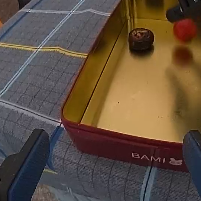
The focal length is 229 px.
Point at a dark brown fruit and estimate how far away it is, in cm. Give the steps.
Pixel: (141, 40)
Edge pixels: (128, 39), (154, 39)
Size in the image = 154 − 128 = 26 px
True size ≈ 3.5 cm
Distance from the camera = focal length × true size ÷ size in the image = 229 × 3.5 ÷ 26 = 30.8 cm
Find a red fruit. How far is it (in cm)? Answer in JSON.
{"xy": [185, 29], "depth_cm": 28.5}
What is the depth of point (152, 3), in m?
0.342
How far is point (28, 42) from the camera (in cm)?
36.1
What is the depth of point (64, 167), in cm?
21.0
